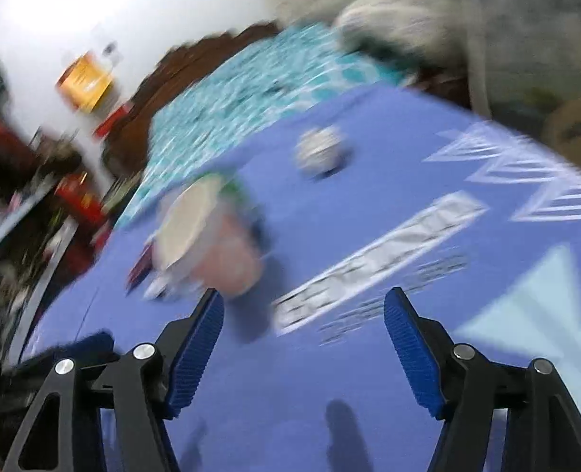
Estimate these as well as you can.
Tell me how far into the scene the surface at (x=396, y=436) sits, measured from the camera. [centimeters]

Roughly 11.2 cm.

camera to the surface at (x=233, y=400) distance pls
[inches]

Roughly 6.8 in.

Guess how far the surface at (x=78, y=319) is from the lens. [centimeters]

Roughly 44.1 cm.

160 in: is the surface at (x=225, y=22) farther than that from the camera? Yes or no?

No.

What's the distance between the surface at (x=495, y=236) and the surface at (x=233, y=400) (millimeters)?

Roughly 205 mm.

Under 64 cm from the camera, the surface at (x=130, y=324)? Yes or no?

Yes.

